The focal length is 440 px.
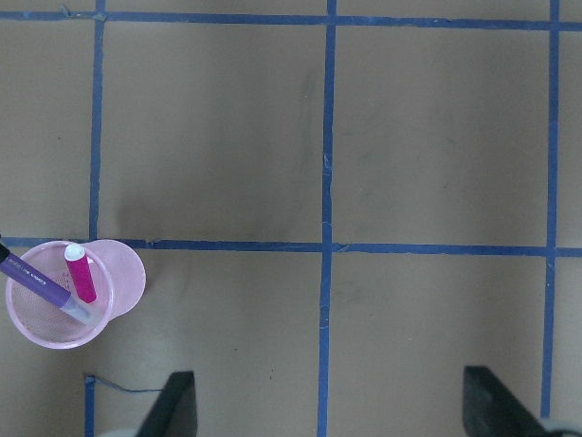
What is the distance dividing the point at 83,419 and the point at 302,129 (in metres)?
0.39

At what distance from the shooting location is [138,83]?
463 mm

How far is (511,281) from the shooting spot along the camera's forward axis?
46.3cm

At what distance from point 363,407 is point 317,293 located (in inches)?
5.16

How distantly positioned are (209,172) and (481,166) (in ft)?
0.95

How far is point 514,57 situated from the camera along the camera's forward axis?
461mm

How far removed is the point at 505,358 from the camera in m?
0.46

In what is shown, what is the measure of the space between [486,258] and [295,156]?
0.756 ft

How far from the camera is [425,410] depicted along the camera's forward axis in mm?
465

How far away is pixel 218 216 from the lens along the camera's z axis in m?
0.46

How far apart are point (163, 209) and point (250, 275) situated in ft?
0.38

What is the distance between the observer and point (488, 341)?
1.523ft

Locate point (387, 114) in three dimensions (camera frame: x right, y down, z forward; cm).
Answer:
(10.2, -11.0, 46.2)

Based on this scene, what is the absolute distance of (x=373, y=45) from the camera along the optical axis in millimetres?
462

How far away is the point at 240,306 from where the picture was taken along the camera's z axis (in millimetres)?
465

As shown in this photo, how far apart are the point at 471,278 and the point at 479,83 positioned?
8.14 inches

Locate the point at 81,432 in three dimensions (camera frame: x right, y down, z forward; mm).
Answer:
(-222, 228, 467)

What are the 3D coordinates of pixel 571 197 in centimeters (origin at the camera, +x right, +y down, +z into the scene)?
(29.9, -2.2, 46.2)
